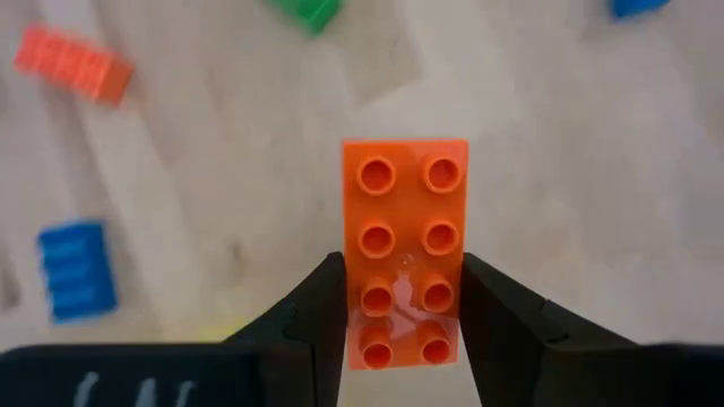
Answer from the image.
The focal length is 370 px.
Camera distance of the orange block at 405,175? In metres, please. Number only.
0.089
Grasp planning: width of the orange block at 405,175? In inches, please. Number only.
1.2
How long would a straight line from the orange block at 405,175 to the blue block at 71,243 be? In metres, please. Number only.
0.250
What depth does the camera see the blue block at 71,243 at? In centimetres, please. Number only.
23.5
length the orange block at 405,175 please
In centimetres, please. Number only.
5.9
